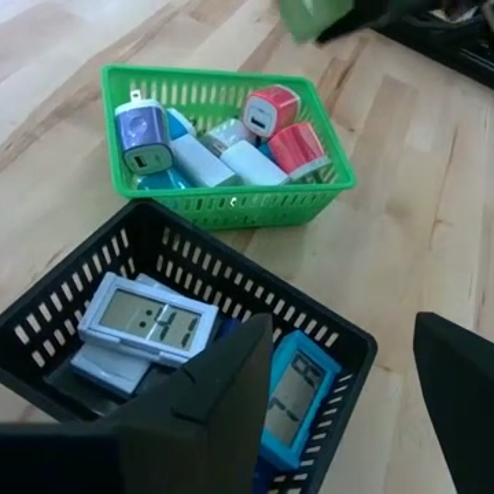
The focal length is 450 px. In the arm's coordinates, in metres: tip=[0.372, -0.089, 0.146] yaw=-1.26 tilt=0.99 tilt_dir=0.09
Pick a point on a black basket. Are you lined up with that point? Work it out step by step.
Black basket: at (147, 242)
Spot straight below the gripper: (230, 453)
Error right in the image ≈ -0.064 m
Error up in the image ≈ 0.106 m
Image right, in the arm's axes = (cos(yaw), sin(yaw)) = (cos(-1.26), sin(-1.26)) = (0.306, -0.952)
Image up, in the arm's axes = (-sin(yaw), cos(yaw)) = (0.952, 0.306)
Move = error right × image right + error up × image up = -0.064 × (0.306, -0.952) + 0.106 × (0.952, 0.306) = (0.081, 0.093) m
New position = tip + move = (0.372, -0.089) + (0.081, 0.093) = (0.453, 0.004) m
Length of the move = √(0.081² + 0.093²) = 0.123 m
Lined up (within 0.02 m)? 0.123 ≥ 0.02, so no
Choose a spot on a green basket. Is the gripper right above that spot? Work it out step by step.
Green basket: at (206, 93)
Spot straight below the gripper: (230, 453)
Error right in the image ≈ -0.048 m
Error up in the image ≈ 0.234 m
Image right, in the arm's axes = (cos(yaw), sin(yaw)) = (cos(-1.26), sin(-1.26)) = (0.306, -0.952)
Image up, in the arm's axes = (-sin(yaw), cos(yaw)) = (0.952, 0.306)
Move = error right × image right + error up × image up = -0.048 × (0.306, -0.952) + 0.234 × (0.952, 0.306) = (0.208, 0.117) m
New position = tip + move = (0.372, -0.089) + (0.208, 0.117) = (0.580, 0.028) m
Length of the move = √(0.208² + 0.117²) = 0.239 m
Lined up (within 0.02 m)? 0.239 ≥ 0.02, so no
